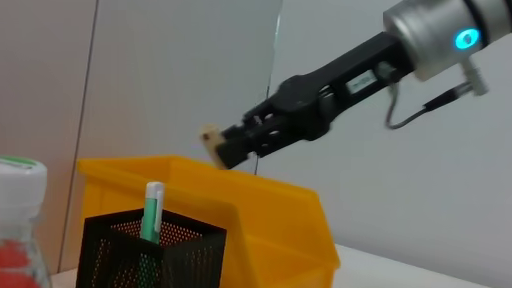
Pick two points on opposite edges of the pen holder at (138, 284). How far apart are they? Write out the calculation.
Physical size: about 9.7 cm
Opposite edges: (78, 270), (221, 270)
Size in pixels = 221 - 78 = 143 px
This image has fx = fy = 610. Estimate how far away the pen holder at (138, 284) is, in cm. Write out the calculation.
Depth = focal length * physical size / size in pixels = 610 * 9.7 / 143 = 41.4 cm
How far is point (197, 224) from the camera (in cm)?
44.8
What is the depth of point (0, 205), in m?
0.212
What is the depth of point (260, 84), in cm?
91.8
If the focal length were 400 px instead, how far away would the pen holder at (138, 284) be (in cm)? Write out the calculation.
Depth = focal length * physical size / size in pixels = 400 * 9.7 / 143 = 27.1 cm
